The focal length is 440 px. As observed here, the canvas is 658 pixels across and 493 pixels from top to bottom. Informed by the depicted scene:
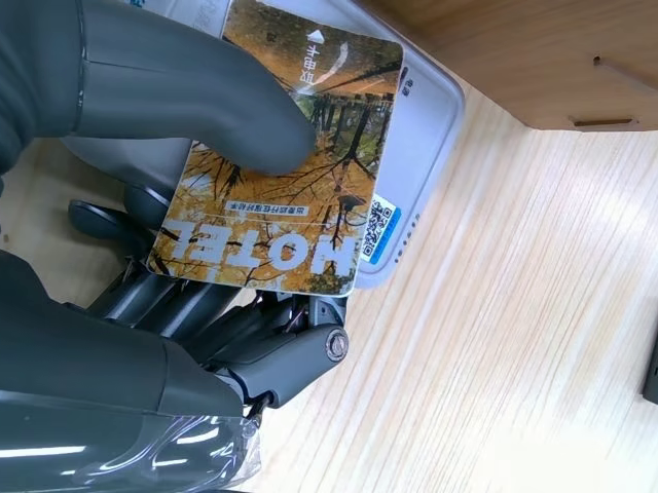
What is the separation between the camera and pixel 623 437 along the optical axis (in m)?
0.382

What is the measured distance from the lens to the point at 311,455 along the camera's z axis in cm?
21.8

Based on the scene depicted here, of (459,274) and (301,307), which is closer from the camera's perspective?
(301,307)

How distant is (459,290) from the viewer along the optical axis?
25.1 cm

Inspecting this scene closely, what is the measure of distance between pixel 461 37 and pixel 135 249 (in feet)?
0.494

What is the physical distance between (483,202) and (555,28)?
0.110 meters

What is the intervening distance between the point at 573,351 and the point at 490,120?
186mm

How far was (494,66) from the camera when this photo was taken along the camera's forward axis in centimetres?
19.5

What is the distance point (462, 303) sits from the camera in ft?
0.834

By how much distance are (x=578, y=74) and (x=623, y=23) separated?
0.038 m

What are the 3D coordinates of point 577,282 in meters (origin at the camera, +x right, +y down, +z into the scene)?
(0.168, 0.025, 0.309)

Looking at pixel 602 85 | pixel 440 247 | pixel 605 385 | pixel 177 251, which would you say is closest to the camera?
pixel 177 251

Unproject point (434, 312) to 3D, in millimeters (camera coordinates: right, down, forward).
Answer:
(57, 36, 244)

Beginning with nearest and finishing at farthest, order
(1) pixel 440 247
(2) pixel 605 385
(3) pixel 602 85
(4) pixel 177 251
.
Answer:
(4) pixel 177 251 → (3) pixel 602 85 → (1) pixel 440 247 → (2) pixel 605 385

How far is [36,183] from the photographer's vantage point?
0.478 feet

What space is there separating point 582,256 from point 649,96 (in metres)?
0.162

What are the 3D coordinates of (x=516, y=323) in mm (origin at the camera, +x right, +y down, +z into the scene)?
(117, 48, 283)

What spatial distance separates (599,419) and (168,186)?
0.376m

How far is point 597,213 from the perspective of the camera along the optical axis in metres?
0.307

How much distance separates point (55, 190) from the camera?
0.149 metres

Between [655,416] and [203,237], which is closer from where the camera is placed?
[203,237]

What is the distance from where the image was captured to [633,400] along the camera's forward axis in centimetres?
38.0
